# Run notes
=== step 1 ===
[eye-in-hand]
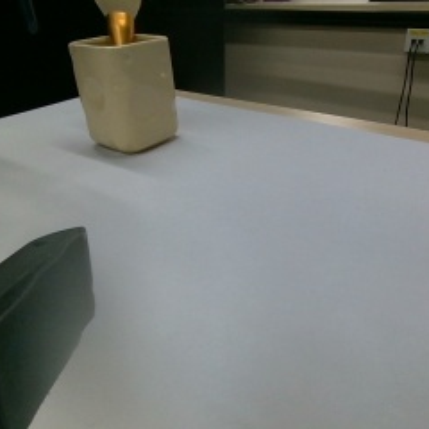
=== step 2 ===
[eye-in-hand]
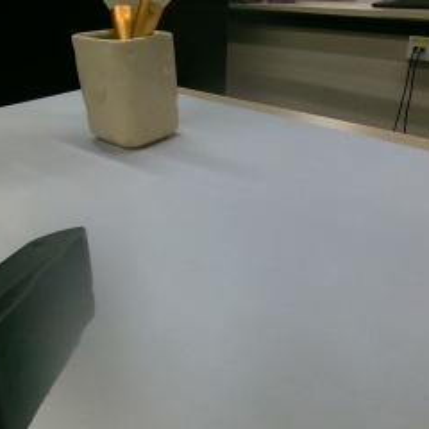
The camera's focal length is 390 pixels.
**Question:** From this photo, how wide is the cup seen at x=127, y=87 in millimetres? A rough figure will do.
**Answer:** 98mm

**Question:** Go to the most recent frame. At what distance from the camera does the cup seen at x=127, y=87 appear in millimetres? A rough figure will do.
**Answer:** 375mm

